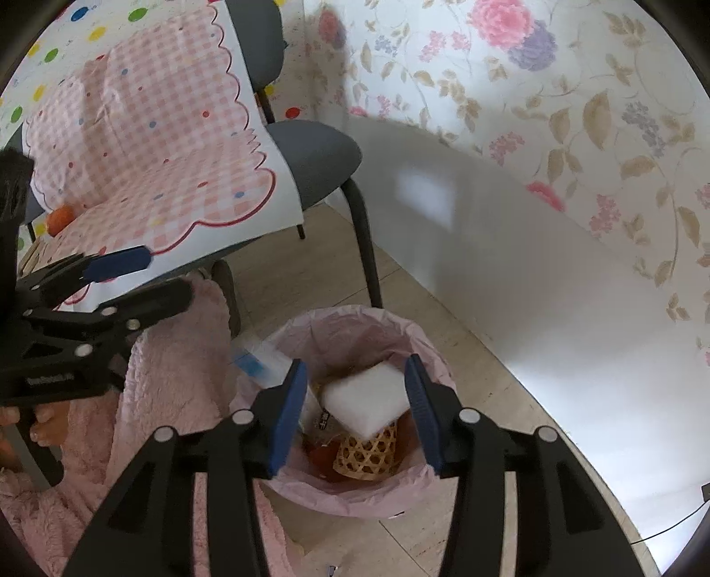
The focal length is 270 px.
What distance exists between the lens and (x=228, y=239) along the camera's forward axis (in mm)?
229

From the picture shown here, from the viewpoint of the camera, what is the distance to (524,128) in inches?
11.22

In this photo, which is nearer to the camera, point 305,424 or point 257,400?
point 257,400

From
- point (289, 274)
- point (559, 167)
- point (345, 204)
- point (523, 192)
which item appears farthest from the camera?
point (345, 204)

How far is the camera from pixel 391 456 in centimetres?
32.7

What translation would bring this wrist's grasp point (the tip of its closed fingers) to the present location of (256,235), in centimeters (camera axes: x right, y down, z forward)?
(-9.2, -9.6, 10.9)

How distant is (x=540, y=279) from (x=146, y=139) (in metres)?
0.810

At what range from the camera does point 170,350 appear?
0.903 feet

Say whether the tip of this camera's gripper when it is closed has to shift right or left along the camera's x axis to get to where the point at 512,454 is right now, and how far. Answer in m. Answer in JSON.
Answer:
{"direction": "right", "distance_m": 0.045}

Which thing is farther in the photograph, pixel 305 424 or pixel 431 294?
pixel 431 294

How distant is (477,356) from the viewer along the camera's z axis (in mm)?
621

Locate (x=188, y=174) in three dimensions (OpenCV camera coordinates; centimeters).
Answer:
(-23.5, -17.8, 30.8)

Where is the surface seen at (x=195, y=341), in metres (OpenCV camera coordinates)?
(-0.213, 0.057, 0.322)

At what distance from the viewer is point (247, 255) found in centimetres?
90.3

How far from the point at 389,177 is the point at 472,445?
26.42 inches

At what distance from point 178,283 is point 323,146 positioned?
249mm

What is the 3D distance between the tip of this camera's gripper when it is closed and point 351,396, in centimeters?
21.2

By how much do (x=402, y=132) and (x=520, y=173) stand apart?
0.285 meters

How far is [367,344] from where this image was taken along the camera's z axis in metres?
0.405

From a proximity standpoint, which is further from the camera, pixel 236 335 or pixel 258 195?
pixel 236 335

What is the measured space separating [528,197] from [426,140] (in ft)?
0.783

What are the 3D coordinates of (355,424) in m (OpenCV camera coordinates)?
(0.001, 0.149, 0.305)

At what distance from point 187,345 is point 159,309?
23.6 cm

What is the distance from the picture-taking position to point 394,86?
1.446 ft

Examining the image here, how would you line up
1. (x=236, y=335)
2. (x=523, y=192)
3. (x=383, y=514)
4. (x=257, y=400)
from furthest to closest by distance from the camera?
(x=236, y=335), (x=523, y=192), (x=383, y=514), (x=257, y=400)

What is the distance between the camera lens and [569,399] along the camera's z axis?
1.397 feet

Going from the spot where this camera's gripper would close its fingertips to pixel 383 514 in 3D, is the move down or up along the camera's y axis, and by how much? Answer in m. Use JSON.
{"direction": "down", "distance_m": 0.191}
